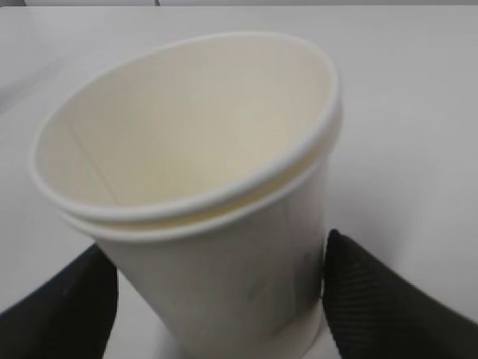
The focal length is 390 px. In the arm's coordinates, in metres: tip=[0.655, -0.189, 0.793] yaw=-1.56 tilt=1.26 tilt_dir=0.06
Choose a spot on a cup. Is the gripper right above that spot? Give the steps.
Cup: pixel (206, 185)
Going straight down, the gripper lands at: (234, 314)
Error right in the image ≈ -0.004 m
Error up in the image ≈ 0.029 m
Image right, in the arm's axes = (cos(yaw), sin(yaw)) = (cos(-1.56), sin(-1.56)) = (0.011, -1.000)
Image up, in the arm's axes = (-sin(yaw), cos(yaw)) = (1.000, 0.011)
Move = error right × image right + error up × image up = -0.004 × (0.011, -1.000) + 0.029 × (1.000, 0.011) = (0.029, 0.004) m
Goal = tip + move = (0.655, -0.189) + (0.029, 0.004) = (0.684, -0.185) m
Distance to move = √(0.029² + 0.004²) = 0.029 m
Lined up (within 0.02 m)? 0.029 ≥ 0.02, so no
